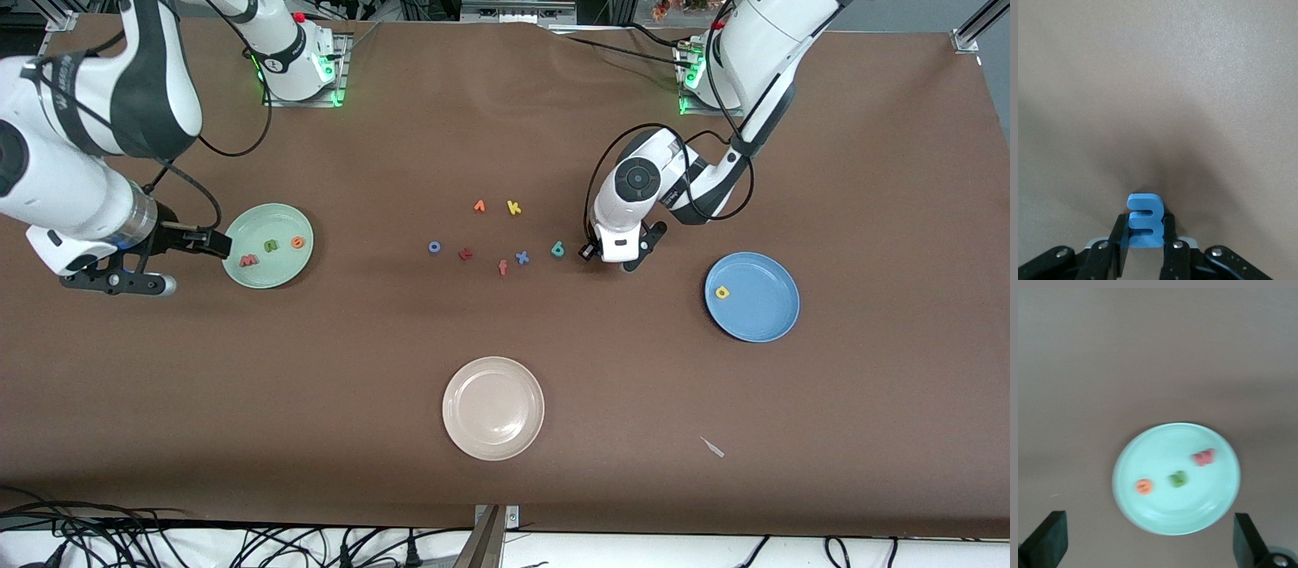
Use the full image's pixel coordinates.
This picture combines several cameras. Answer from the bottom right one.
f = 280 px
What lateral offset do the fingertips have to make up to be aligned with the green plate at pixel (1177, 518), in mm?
24 mm to the right.
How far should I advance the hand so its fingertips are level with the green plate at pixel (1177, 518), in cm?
30.9 cm.
